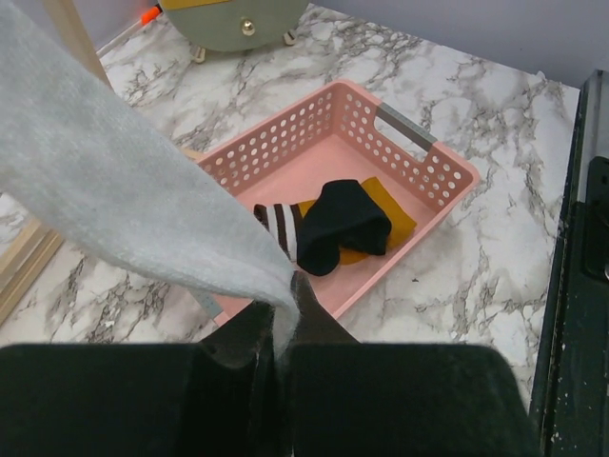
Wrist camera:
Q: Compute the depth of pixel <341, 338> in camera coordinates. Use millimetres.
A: 82 mm.
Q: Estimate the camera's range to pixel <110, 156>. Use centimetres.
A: 8 cm.
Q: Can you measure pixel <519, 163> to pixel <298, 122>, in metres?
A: 0.31 m.
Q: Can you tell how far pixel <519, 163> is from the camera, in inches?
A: 20 in.
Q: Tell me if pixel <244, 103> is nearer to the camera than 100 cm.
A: Yes.
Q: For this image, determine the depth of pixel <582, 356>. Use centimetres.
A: 37 cm.
